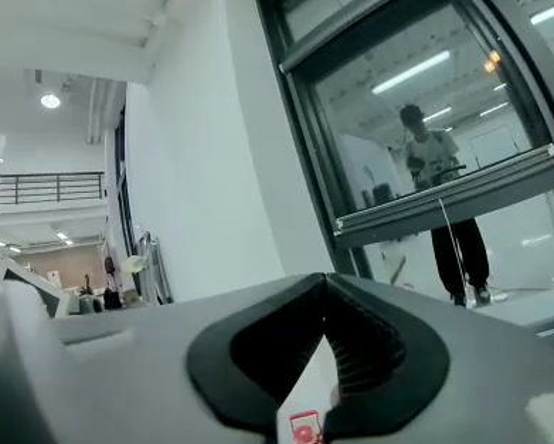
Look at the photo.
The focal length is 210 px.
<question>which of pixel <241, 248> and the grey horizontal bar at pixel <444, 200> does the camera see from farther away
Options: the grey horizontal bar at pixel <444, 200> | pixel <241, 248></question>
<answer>pixel <241, 248></answer>
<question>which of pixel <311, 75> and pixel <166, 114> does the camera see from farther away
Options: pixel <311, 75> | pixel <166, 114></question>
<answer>pixel <166, 114></answer>
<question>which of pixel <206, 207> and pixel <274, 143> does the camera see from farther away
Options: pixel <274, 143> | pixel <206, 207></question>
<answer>pixel <206, 207></answer>
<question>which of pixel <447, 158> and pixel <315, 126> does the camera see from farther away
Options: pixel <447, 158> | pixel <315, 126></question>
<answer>pixel <315, 126></answer>
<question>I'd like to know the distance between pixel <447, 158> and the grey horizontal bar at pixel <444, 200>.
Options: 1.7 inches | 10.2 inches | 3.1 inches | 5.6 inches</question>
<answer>5.6 inches</answer>
